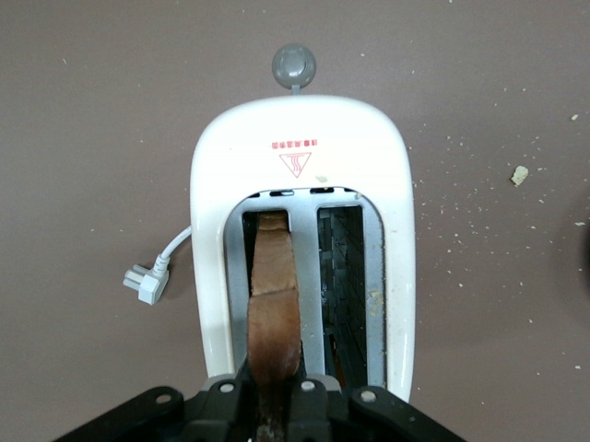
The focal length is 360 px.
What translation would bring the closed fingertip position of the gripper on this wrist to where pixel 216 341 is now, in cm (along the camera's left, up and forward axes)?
(3.8, -0.6, 4.5)

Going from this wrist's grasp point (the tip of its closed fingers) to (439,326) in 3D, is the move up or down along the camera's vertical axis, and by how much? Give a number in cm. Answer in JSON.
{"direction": "down", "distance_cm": 4.7}

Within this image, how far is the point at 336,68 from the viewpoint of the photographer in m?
0.336

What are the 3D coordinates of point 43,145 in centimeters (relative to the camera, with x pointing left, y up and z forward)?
(24.6, 7.6, 34.3)

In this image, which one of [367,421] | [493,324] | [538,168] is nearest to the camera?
[367,421]

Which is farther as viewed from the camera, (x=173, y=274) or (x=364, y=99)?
(x=173, y=274)

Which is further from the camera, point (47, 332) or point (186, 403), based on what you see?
point (47, 332)

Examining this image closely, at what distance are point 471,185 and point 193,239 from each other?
0.284 m

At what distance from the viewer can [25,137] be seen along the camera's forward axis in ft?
1.119

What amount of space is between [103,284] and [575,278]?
49.3 cm

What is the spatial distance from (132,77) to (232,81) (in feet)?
0.311

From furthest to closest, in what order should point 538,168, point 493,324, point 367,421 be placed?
point 493,324 → point 538,168 → point 367,421

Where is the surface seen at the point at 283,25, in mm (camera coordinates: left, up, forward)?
(13, 185, 329)

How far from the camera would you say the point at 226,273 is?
202mm

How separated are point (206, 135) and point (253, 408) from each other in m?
0.135

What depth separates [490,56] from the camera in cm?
33.6

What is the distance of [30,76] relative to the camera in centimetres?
33.2

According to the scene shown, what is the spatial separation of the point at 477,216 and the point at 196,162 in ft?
0.956

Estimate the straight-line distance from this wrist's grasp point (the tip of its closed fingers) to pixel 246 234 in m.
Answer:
0.074

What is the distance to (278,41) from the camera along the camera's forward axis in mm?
331

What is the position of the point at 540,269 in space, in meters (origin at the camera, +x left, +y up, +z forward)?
(-0.255, -0.047, 0.372)

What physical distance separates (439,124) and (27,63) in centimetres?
39.4

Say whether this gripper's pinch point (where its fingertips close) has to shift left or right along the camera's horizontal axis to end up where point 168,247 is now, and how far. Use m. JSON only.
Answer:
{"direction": "left", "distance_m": 0.116}

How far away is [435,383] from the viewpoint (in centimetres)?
39.1

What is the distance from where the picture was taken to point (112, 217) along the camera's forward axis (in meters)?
0.355

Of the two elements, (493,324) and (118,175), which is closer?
(118,175)

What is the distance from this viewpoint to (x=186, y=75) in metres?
0.335
